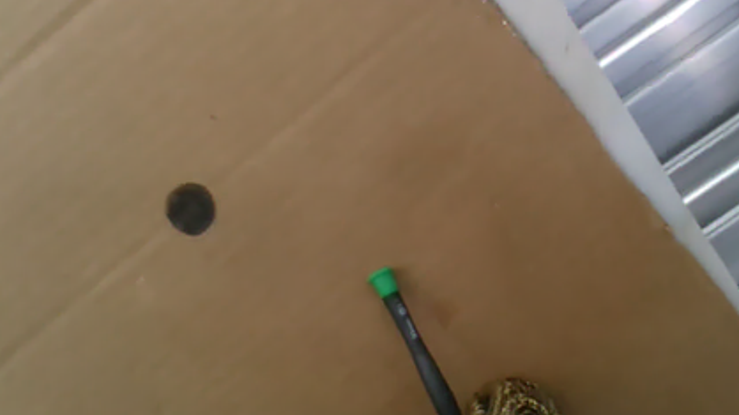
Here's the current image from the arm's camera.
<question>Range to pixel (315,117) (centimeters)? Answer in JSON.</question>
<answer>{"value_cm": 34.7}</answer>
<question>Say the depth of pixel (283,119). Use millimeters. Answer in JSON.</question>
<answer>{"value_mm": 346}</answer>
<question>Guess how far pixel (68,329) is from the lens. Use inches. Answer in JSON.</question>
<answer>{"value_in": 14.5}</answer>
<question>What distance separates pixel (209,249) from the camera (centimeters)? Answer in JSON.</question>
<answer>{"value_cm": 36.0}</answer>
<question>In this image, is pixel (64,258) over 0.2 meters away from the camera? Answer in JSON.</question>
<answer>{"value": true}</answer>
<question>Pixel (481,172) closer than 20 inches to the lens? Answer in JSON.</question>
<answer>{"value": true}</answer>
